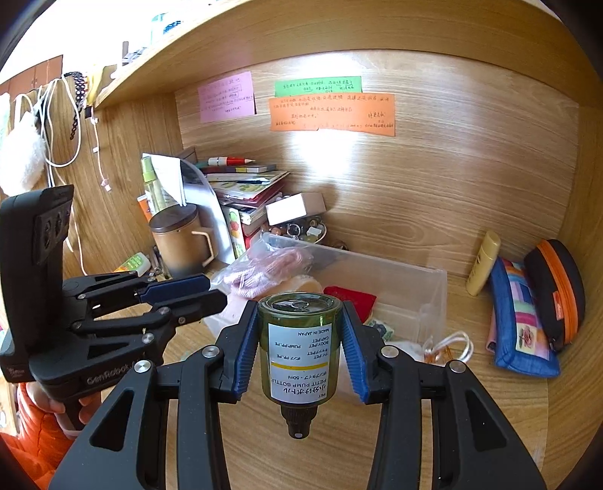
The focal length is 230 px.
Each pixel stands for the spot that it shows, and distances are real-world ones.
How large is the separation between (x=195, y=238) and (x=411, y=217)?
1.145 ft

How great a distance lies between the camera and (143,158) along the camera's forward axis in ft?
1.064

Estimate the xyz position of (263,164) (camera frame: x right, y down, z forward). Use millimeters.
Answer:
(-65, -163, 417)

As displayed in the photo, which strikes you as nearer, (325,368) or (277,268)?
(325,368)

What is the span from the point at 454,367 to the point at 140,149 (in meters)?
0.569

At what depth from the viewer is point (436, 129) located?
0.249m

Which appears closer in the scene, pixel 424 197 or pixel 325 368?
pixel 325 368

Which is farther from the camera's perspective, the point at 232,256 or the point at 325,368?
the point at 232,256

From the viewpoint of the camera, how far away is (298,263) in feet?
0.925

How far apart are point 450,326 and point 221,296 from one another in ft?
0.958

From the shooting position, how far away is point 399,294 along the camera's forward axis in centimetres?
28.5

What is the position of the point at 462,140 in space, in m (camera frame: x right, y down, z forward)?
(0.228, -0.153, 0.236)

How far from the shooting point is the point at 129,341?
9.1cm

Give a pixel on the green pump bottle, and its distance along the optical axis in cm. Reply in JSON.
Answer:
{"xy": [300, 351], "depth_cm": 9.2}

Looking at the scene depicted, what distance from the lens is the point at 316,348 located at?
0.306 feet

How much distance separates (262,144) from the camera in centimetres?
39.3

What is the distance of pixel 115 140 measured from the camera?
0.321m

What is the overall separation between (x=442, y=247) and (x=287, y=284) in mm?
265
